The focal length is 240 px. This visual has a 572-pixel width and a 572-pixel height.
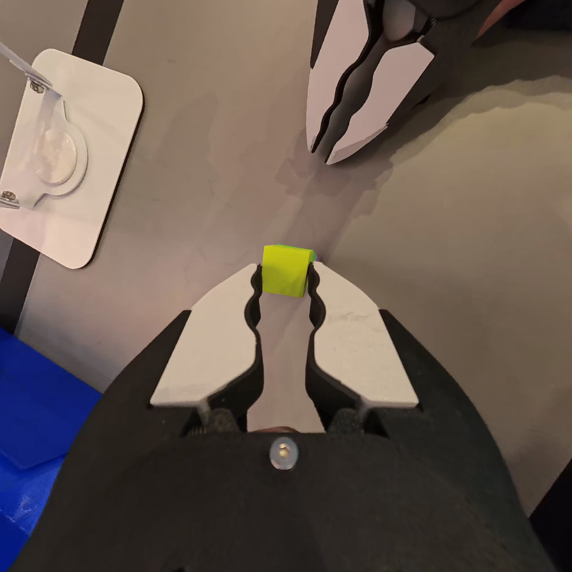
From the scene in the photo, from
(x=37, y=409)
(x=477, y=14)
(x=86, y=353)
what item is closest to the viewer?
(x=477, y=14)

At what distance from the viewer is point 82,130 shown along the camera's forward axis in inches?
10.84

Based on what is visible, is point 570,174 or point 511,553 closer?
point 511,553

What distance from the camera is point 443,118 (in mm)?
204

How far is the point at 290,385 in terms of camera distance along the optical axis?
24.2 cm

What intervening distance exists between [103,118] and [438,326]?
41.1 centimetres

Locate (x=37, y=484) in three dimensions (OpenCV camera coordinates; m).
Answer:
(-0.294, 0.234, 0.283)

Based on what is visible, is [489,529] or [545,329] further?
[545,329]

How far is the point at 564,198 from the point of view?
18.9 centimetres

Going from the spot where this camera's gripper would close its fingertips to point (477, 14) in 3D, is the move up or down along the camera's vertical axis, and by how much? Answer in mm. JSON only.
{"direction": "up", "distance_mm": 130}

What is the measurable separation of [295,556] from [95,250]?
1.134 ft

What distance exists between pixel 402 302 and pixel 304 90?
0.717 feet

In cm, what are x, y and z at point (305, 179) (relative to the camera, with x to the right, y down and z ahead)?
(1.8, -10.2, 23.0)

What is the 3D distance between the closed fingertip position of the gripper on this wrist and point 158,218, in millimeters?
196

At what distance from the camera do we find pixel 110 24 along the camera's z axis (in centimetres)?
26.6

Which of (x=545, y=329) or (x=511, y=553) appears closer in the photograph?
(x=511, y=553)

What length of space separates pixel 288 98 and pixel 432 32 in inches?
5.09

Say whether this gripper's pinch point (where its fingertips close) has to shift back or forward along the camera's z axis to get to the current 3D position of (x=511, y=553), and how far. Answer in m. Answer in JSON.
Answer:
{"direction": "back", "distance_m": 0.103}

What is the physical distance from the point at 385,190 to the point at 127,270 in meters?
0.29

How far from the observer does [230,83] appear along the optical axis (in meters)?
0.24

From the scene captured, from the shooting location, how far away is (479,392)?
20.7 cm

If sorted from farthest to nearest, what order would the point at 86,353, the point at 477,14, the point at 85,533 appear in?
the point at 86,353 → the point at 477,14 → the point at 85,533

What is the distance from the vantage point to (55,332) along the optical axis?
0.30 m

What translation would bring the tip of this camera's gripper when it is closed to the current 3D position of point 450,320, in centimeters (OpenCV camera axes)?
(14.4, 4.0, 6.6)

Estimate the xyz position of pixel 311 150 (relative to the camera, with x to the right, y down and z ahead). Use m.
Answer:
(0.023, -0.119, 0.212)

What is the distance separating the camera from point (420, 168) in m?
0.21

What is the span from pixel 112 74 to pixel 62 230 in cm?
18.5
